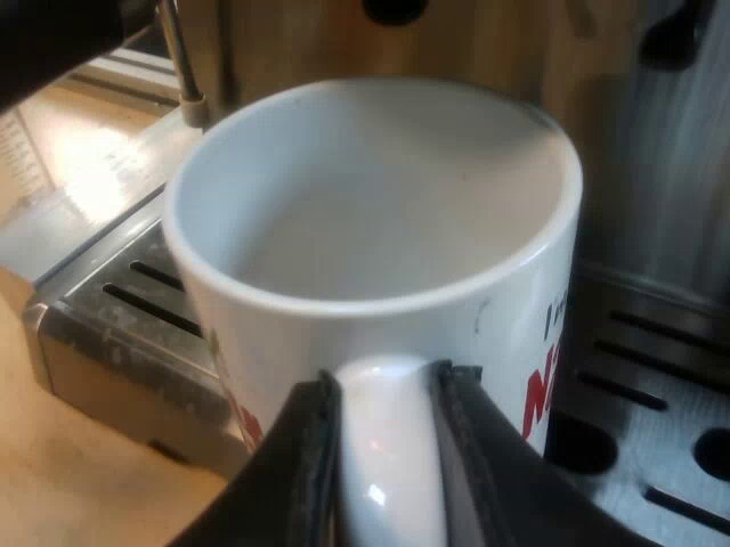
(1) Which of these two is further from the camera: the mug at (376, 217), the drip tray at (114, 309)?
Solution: The drip tray
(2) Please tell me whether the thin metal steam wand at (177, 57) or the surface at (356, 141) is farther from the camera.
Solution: The thin metal steam wand at (177, 57)
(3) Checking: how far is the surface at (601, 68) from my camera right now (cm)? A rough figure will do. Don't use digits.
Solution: Twenty-two centimetres
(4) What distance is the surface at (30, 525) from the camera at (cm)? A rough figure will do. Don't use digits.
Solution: Twenty-eight centimetres
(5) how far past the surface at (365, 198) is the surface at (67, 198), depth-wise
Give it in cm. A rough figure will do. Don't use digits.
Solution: Eighteen centimetres
